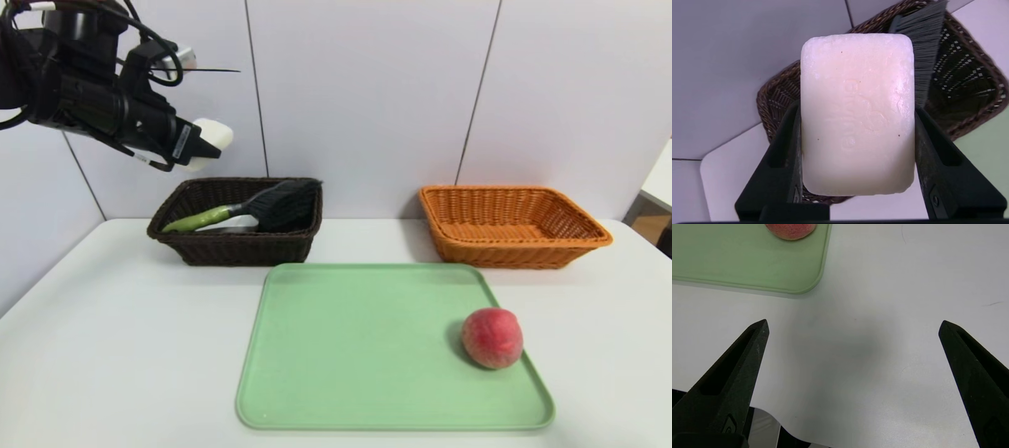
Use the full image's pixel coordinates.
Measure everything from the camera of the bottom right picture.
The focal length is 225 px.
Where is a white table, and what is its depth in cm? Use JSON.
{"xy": [887, 281], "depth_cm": 26.8}
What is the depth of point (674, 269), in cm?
31.2
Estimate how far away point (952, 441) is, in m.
0.233
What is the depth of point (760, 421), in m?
0.283
